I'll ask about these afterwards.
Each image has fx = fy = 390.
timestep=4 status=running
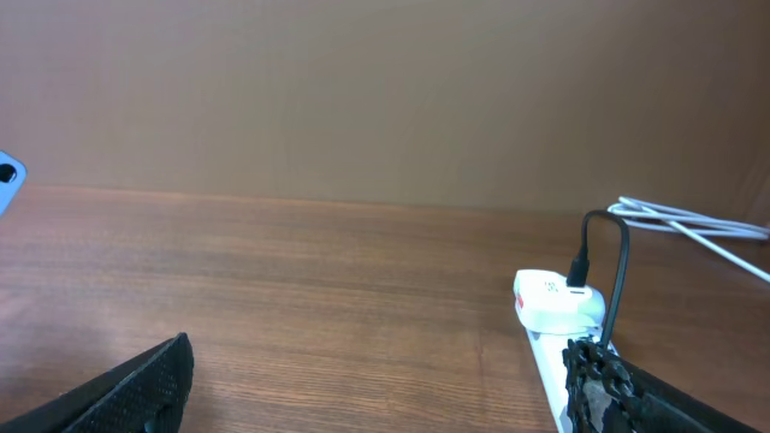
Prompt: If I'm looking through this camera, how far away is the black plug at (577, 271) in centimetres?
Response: Maybe 34.0 centimeters.

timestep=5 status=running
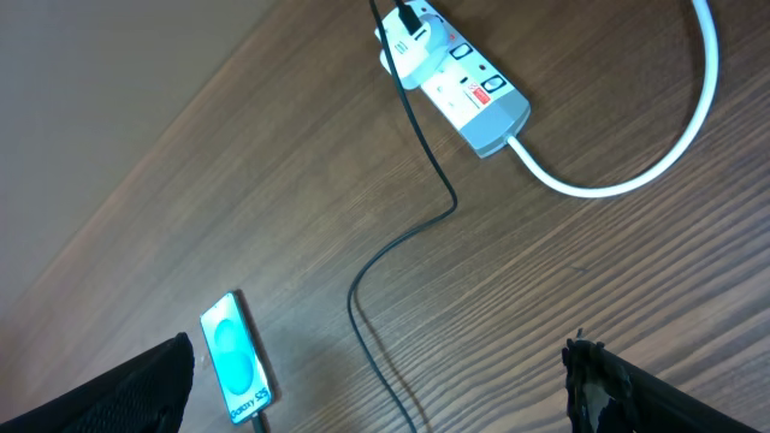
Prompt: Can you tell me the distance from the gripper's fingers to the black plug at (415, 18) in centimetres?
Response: Distance is 35.8 centimeters.

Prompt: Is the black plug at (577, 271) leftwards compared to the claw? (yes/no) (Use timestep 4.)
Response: no

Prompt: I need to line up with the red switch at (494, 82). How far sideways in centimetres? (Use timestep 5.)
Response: 10.6 centimeters to the right or so.

